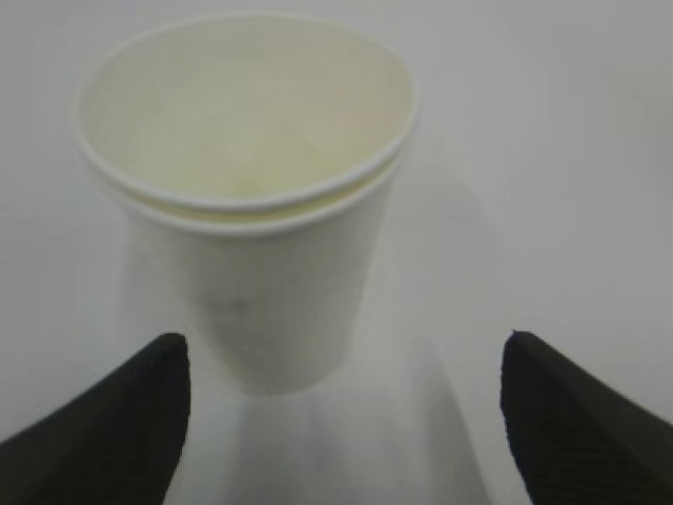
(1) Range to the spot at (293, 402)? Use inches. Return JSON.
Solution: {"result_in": 5.9}
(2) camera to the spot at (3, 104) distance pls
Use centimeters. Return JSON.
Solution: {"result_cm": 25.0}
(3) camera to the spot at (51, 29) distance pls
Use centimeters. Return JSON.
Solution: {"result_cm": 30.6}
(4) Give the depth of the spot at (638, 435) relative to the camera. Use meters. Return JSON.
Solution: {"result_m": 0.073}
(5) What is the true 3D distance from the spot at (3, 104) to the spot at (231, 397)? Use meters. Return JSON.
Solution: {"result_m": 0.196}
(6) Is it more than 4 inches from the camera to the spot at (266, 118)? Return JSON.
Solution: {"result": true}
